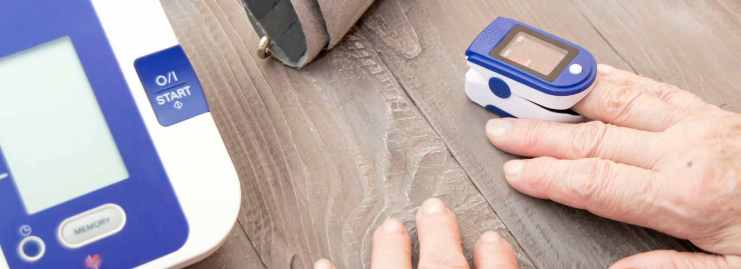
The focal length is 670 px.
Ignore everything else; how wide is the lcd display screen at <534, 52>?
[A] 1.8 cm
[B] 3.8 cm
A

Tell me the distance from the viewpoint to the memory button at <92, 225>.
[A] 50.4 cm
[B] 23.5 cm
B

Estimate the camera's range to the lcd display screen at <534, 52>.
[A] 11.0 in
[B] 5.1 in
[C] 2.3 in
A

